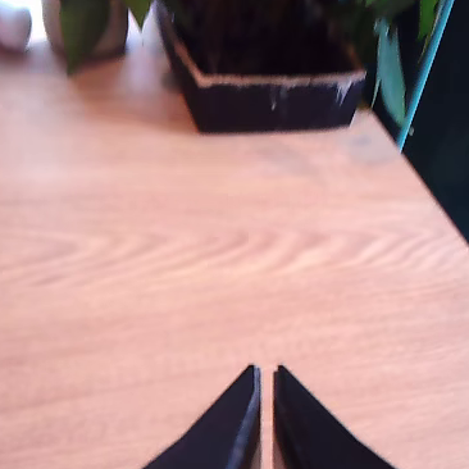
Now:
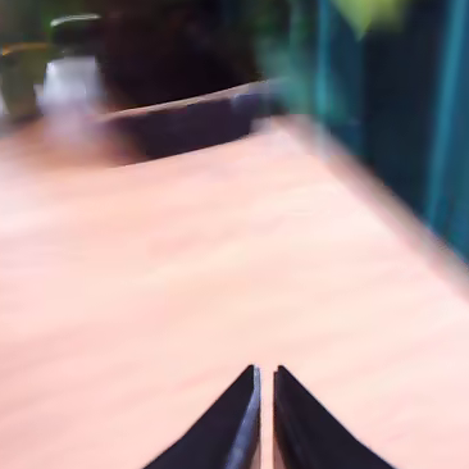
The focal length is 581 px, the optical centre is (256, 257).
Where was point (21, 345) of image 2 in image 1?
[84, 320]
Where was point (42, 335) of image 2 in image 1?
[107, 313]
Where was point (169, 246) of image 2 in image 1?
[245, 239]
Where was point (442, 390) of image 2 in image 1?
out of view
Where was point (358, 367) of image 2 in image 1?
[436, 422]
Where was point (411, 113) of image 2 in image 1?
out of view
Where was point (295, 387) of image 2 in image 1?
on the gripper
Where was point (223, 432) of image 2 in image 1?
on the gripper
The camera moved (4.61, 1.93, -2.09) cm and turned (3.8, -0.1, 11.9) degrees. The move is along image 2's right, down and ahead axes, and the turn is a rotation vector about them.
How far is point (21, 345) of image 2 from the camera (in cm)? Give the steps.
Same point in image 1: (84, 320)
Lens distortion: small
With the camera's turn undone = (84, 320) rotated by (-3.8, 0.1, -11.9) degrees = (104, 394)
Disparity in x = 104 - 21 = 83 px
Pixels from centre = 104 - 256 = -152 px
Depth = (focal length * move right - pixels from centre * move ahead) / disparity = (581 * 4.61 - (-152) * (-2.09)) / 83 = (2678.41 - 317.68) / 83 = 2360.73 / 83 = 28.4 cm
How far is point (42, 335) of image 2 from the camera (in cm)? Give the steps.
Same point in image 1: (107, 313)
Lens distortion: small
With the camera's turn undone = (107, 313) rotated by (-3.8, 0.1, -11.9) degrees = (125, 382)
Disparity in x = 125 - 42 = 83 px
Pixels from centre = 125 - 256 = -131 px
Depth = (focal length * move right - pixels from centre * move ahead) / disparity = (581 * 4.61 - (-131) * (-2.09)) / 83 = (2678.41 - 273.79) / 83 = 2404.62 / 83 = 29.0 cm
